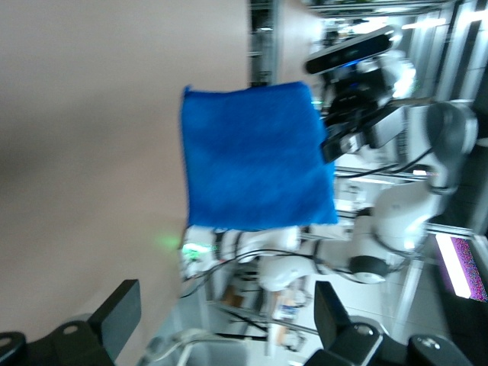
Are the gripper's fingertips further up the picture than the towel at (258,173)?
no
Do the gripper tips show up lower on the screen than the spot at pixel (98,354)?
no
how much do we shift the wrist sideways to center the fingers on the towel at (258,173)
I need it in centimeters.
right: 2.5 cm
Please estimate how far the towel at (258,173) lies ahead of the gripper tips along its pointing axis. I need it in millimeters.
218 mm
